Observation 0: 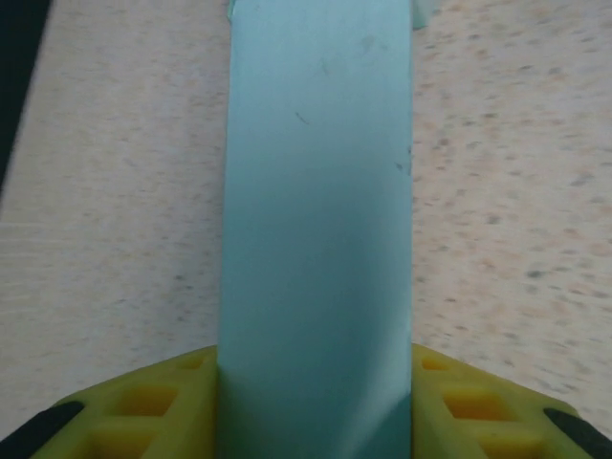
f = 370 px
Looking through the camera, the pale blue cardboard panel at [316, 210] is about 3.0 in away.
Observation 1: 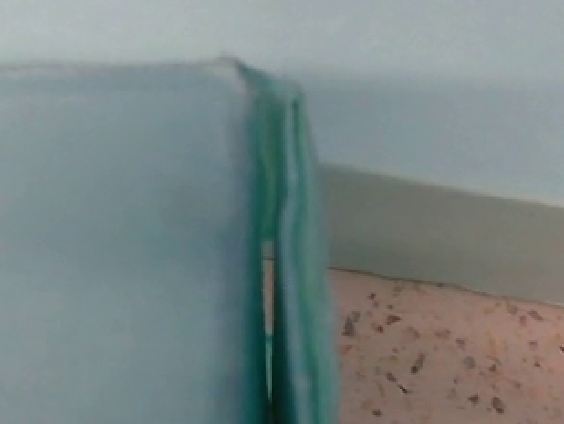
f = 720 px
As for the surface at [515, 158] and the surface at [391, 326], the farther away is the surface at [391, 326].
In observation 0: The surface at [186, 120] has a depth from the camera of 9.8 in.
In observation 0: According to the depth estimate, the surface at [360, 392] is 2.8 in from the camera.
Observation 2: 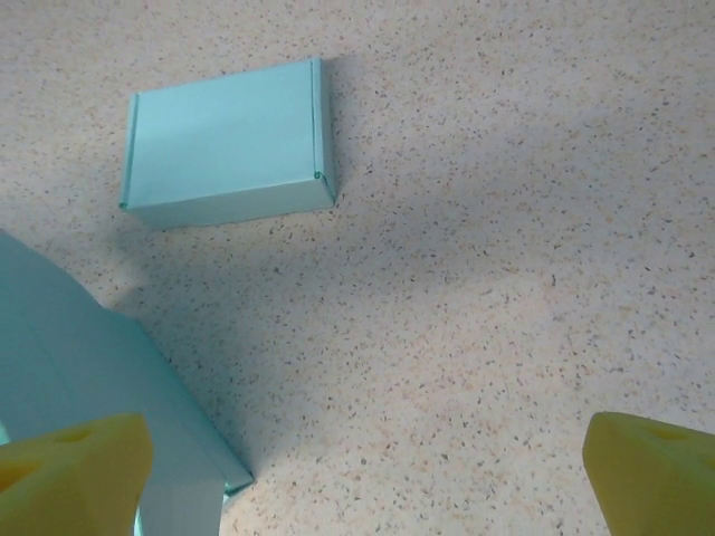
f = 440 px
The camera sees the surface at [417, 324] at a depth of 11.5 in.
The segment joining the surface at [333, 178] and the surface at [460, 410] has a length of 7.3 in.
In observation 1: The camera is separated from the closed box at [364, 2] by 5.5 in.
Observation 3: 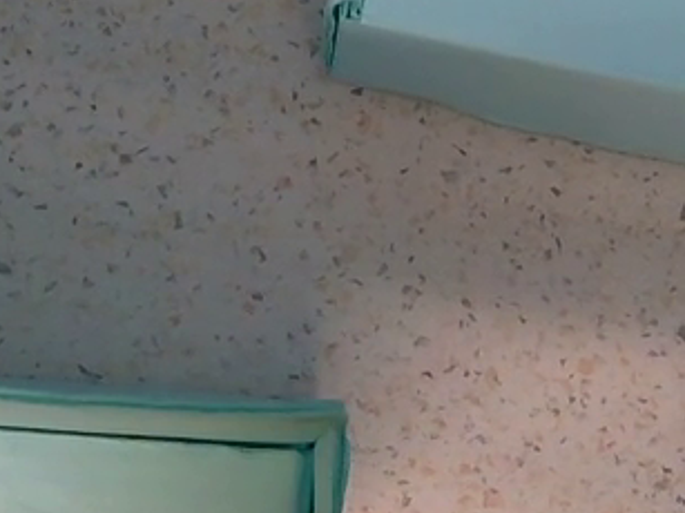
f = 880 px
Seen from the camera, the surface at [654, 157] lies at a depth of 9.0 in.
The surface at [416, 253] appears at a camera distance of 8.8 in.
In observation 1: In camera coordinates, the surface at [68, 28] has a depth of 5.4 in.
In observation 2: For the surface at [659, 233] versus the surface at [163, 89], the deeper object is the surface at [163, 89].
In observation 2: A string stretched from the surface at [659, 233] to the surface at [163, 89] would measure 14.7 in.
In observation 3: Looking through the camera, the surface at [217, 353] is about 8.5 in away.
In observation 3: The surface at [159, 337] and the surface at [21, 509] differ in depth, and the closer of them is the surface at [21, 509].
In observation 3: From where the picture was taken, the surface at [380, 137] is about 8.9 in away.
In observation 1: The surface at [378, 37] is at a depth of 5.3 in.
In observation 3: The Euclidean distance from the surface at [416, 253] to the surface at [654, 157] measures 2.6 in.
